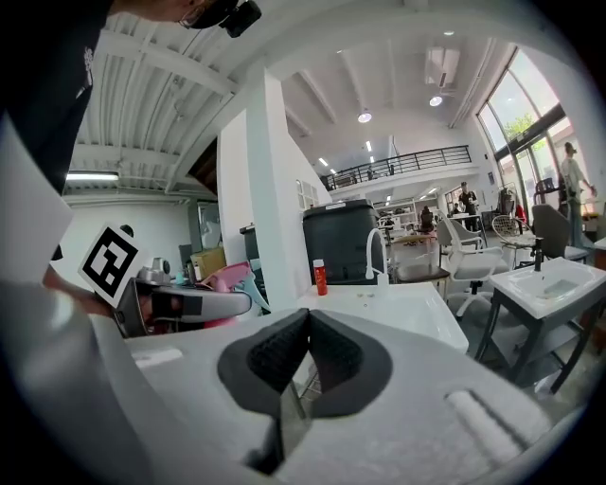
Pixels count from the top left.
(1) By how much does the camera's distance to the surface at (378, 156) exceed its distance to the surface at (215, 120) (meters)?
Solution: 3.97 m.
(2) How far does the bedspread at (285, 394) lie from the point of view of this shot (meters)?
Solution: Can't see any bedspread.
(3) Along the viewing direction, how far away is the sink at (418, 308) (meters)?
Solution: 0.49 m.
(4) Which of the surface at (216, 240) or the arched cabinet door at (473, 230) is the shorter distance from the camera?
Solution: Can't see any arched cabinet door.
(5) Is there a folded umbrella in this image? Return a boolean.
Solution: False
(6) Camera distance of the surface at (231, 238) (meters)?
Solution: 1.50 m.
